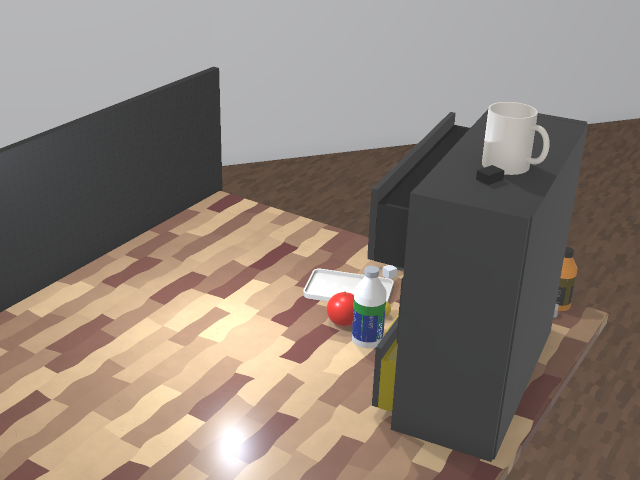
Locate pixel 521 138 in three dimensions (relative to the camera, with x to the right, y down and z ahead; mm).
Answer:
(338, -170, 1496)

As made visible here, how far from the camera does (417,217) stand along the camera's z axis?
57.58 inches

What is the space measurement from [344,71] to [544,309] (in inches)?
136.74

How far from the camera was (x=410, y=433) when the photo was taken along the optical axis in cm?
166.6

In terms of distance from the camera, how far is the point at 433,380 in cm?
159.0

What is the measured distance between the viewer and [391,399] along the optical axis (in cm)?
168.8

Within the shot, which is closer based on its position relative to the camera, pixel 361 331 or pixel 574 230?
pixel 361 331

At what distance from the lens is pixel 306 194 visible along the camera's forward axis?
478.0 cm

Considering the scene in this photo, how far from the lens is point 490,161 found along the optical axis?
1.531 m

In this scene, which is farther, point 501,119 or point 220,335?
point 220,335

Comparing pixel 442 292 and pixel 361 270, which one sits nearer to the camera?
pixel 442 292

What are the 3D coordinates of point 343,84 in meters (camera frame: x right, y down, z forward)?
(0.135, -0.891, 5.107)

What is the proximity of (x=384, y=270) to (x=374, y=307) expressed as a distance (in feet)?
1.042

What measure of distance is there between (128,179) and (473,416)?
110.1cm

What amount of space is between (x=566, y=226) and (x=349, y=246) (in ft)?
2.158

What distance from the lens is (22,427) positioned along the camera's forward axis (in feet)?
5.446

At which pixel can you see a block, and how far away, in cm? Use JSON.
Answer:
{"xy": [490, 175], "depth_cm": 147.7}

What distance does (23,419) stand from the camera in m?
1.680
